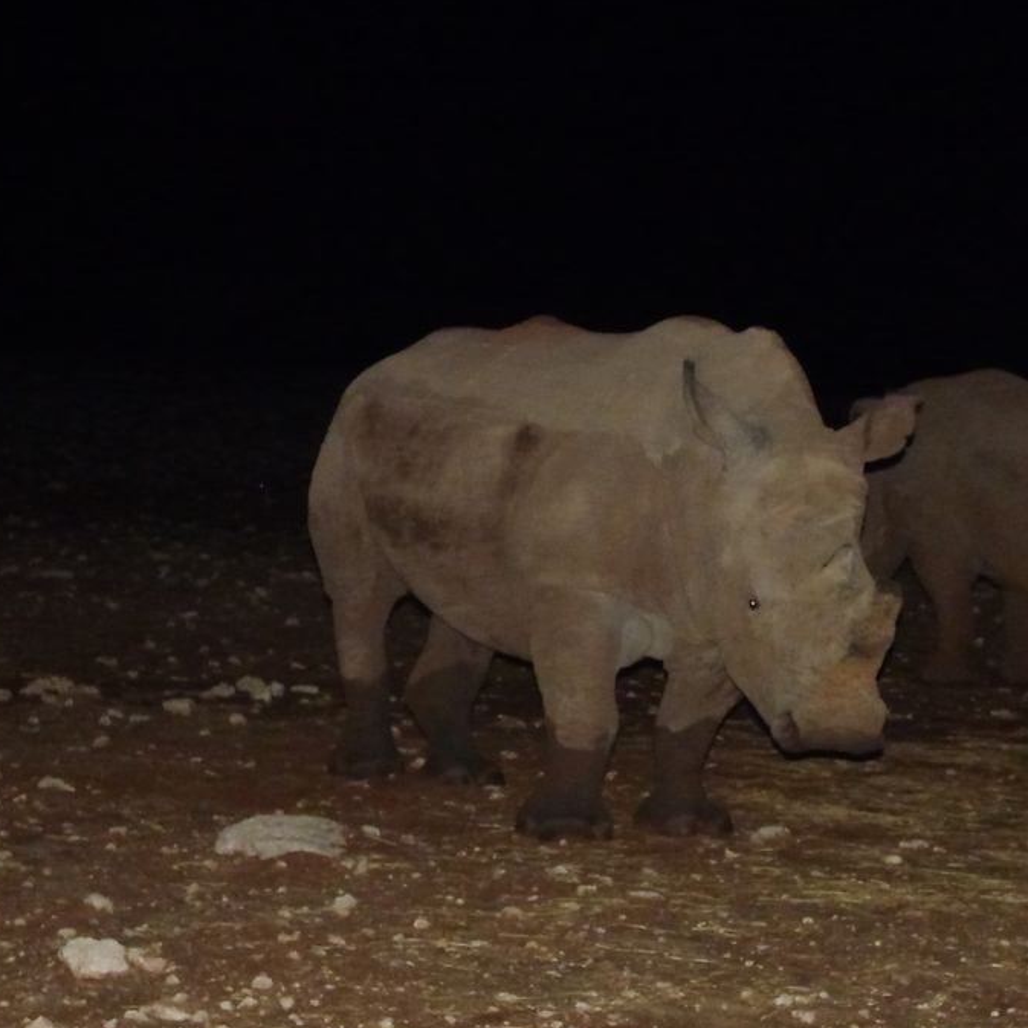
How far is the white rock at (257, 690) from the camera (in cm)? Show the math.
Endpoints: (235, 684), (283, 696)
Actual size ~ 22.4 cm
Size in the image = sqrt((283 - 235)**2 + (696 - 684)**2) = 49 px
Focal length ~ 2490 px
Distance = focal length * actual size / size in the image = 2490 * 22.4 / 49 = 1138.3 cm
